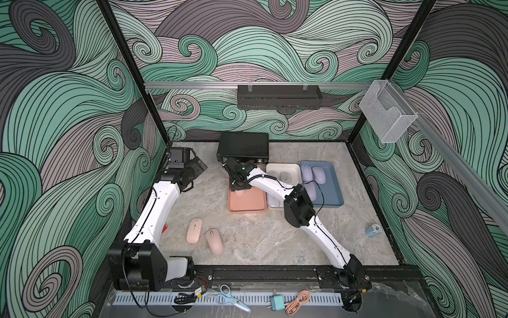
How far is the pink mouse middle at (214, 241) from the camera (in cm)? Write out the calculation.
Physical size ≈ 11.9 cm
Opposite edges: (210, 227), (219, 255)
Apparent size = √((219 − 210)² + (255 − 227)²) = 29 px
Focal length ≈ 190 px
Distance = focal length × physical size / apparent size = 190 × 11.9 / 29 = 78.0 cm
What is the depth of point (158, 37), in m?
0.823
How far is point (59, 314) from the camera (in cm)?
56.4
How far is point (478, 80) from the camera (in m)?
0.572
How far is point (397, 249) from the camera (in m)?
0.860
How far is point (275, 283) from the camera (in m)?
0.734
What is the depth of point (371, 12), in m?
0.745
